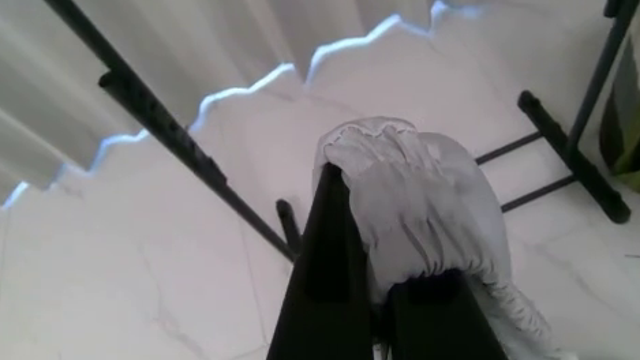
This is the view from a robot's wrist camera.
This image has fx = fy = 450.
Prompt: What depth would a depth sensor at the camera report for the spot at (580, 214), in m? Digits only.
Response: 1.01

Prompt: Of the two, the spot at (246, 254) and the spot at (363, 45), which is closest to the camera?
Response: spot at (246, 254)

Prompt: How far away does the spot at (137, 308) sit from the point where this was shot, in m? Digits only.
Response: 1.20

Prompt: dist the spot at (137, 308) to the spot at (444, 81), in m? Digits only.
Response: 1.08

Prompt: Find the distance between the spot at (444, 81) and the camera. Use m. Digits only.
Response: 1.30

Prompt: Camera-to-spot at (309, 29) range, in m? Digits only.
Response: 1.35

